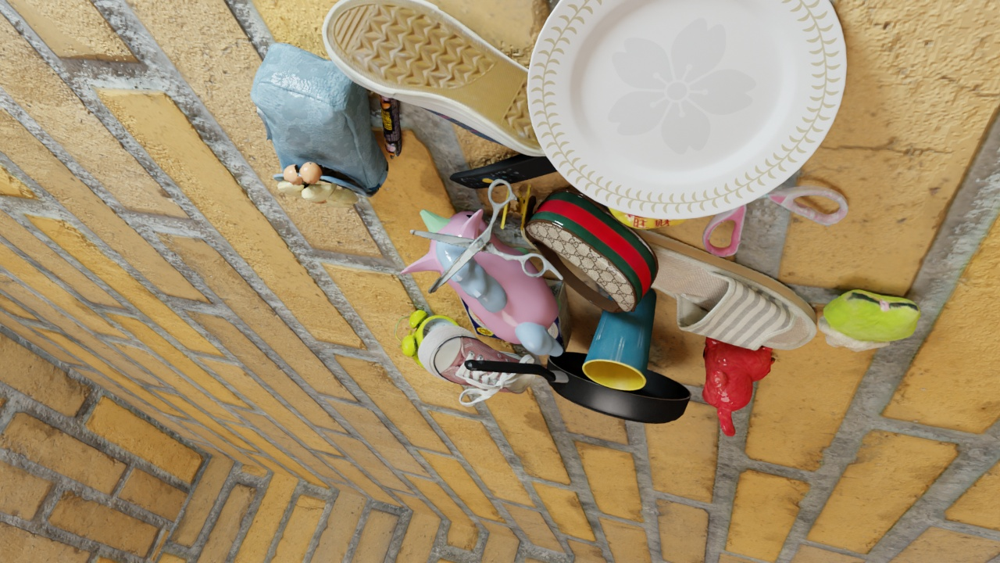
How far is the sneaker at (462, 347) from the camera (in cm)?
112.1
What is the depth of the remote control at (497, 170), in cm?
76.2
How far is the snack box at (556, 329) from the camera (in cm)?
101.8
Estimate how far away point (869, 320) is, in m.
0.772
